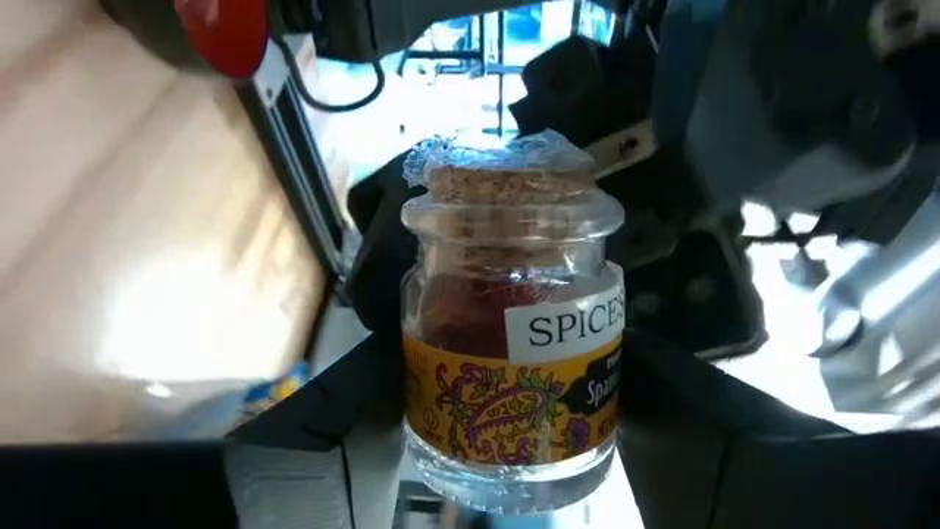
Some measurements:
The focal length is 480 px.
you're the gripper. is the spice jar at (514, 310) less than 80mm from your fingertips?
yes
